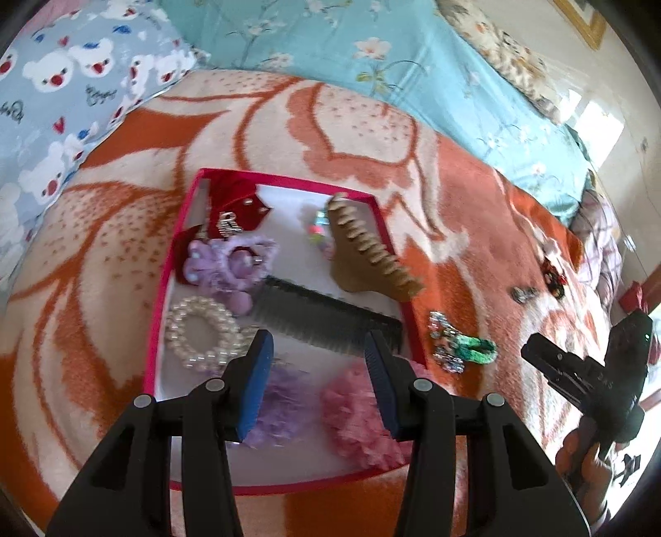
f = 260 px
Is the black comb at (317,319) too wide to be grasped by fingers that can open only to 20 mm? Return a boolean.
true

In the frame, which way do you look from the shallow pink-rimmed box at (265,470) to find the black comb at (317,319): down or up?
up

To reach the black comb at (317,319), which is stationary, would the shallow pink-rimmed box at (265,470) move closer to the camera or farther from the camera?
farther

